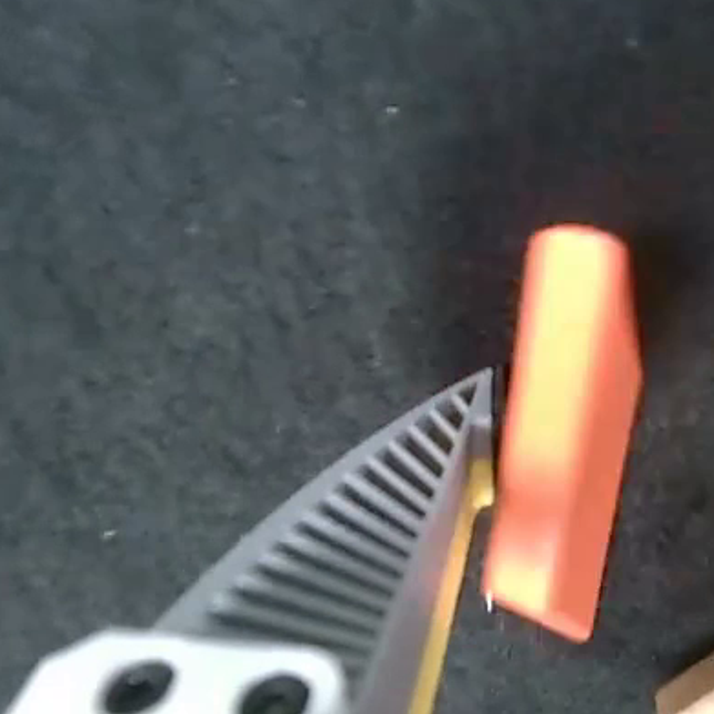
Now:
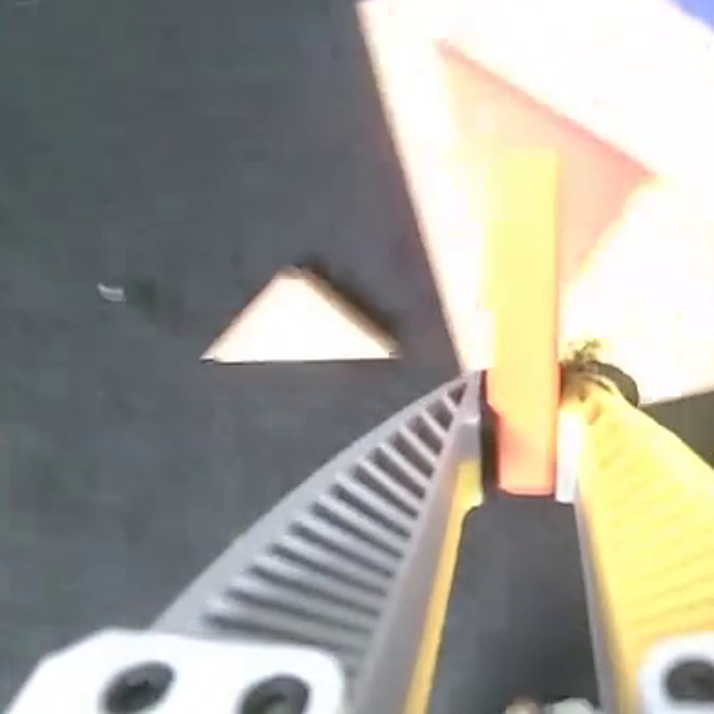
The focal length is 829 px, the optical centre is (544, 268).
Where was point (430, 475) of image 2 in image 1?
on the gripper
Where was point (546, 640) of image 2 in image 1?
out of view
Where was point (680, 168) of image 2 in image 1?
out of view
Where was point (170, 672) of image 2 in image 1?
on the gripper
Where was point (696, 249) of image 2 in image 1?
out of view
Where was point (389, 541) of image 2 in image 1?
on the gripper
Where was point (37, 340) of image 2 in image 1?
hidden
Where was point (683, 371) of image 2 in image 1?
out of view
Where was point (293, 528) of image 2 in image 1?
on the gripper
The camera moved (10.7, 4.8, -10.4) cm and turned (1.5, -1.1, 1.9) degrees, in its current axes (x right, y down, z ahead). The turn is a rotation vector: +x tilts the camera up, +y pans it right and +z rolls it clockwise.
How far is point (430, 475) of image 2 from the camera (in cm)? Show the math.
Match in image 1: it moves with the camera, so can't triangulate
Estimated depth ≈ 10.5 cm
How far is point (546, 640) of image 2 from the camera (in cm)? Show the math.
Match in image 1: out of view, so can't triangulate
Estimated depth ≈ 27.4 cm
